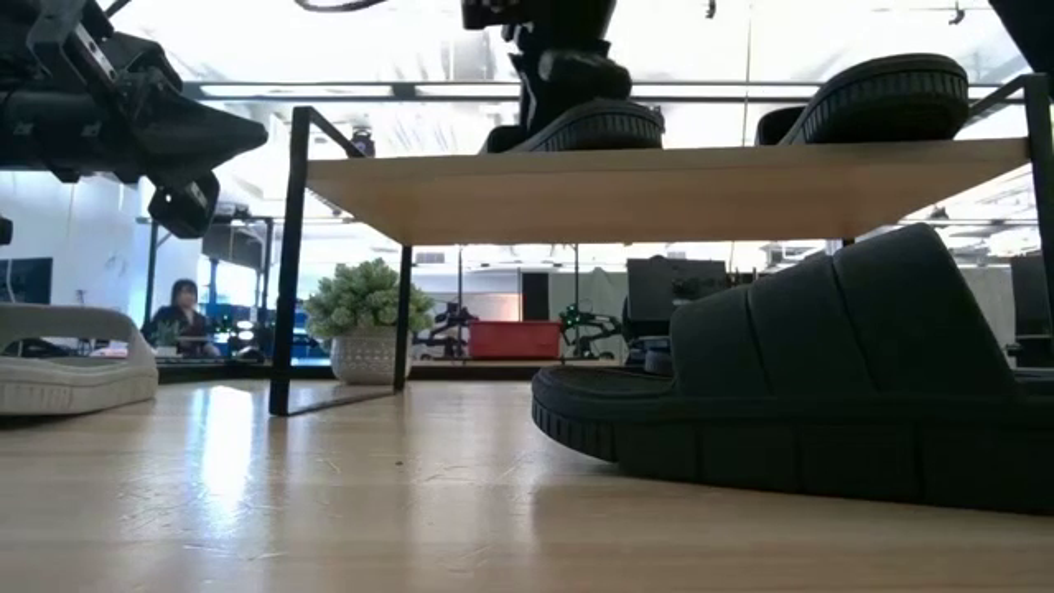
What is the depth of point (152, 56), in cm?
41.3
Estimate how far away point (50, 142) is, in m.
0.365
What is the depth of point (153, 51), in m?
0.413
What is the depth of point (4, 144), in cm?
36.3
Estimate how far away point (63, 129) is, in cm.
36.2
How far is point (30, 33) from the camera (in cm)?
30.1
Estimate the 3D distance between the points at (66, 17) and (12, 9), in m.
0.121
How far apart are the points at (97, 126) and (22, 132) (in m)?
0.045
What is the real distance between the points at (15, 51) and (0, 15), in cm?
2.4
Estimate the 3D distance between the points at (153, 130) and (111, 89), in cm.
3.3
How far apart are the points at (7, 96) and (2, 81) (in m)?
0.042
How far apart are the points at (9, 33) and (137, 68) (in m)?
0.075
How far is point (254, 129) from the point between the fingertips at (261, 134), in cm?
0.6
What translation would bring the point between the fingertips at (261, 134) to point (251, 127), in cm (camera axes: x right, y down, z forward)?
-0.5, -0.3, -0.5
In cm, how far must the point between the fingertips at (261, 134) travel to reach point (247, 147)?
1.4
